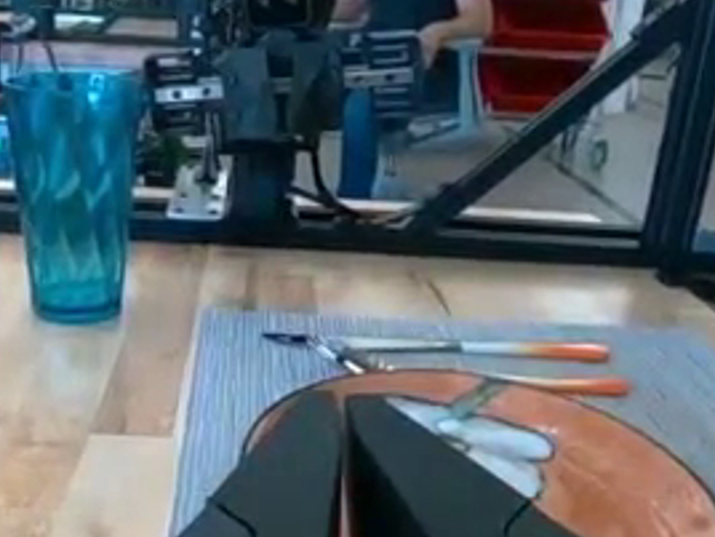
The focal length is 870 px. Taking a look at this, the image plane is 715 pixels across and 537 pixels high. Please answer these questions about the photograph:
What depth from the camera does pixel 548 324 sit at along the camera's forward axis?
0.65m

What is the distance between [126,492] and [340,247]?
40.4 centimetres

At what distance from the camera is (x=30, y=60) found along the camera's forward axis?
2286 mm

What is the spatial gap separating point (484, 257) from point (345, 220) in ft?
0.42

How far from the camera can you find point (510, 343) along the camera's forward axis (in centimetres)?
60.6

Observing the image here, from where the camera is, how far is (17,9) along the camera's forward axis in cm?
253.0

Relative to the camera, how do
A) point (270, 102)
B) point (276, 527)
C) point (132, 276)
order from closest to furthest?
point (276, 527), point (270, 102), point (132, 276)

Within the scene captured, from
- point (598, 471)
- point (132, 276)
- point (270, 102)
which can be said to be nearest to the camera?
point (598, 471)

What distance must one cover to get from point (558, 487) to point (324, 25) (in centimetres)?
32.8

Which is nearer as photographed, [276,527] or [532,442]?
[276,527]

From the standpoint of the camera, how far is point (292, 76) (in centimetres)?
55.9

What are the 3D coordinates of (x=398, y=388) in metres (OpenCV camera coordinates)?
(0.022, 0.068, 0.491)

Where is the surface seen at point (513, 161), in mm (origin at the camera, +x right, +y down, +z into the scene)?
(130, -91, 758)

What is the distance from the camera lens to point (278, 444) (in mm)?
85

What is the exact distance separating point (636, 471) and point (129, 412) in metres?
0.27

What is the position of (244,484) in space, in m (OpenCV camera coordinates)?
(-0.010, 0.019, 0.077)

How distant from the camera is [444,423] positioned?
48.0 cm

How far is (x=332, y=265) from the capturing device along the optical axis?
0.74m

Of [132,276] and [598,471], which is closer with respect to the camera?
[598,471]

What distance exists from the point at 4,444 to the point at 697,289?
581 mm

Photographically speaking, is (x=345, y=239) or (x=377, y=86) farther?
(x=345, y=239)

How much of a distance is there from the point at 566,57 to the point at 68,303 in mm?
4221

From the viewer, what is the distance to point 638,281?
76.3cm
